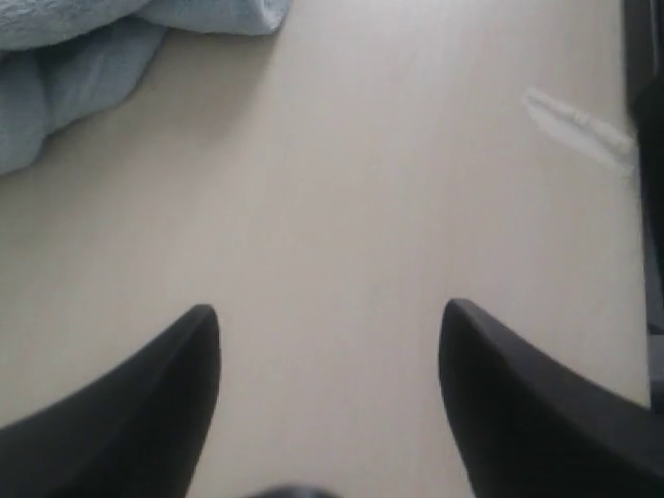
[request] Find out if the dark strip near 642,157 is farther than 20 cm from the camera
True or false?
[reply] true
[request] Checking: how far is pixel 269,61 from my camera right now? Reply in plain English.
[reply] Roughly 26.8 cm from the viewpoint.
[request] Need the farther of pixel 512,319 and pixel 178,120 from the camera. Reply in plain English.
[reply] That's pixel 178,120.
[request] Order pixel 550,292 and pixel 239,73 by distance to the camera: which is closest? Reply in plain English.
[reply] That's pixel 550,292.
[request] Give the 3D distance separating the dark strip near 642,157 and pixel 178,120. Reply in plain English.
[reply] They're about 22.4 cm apart.
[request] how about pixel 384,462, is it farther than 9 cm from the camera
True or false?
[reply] true
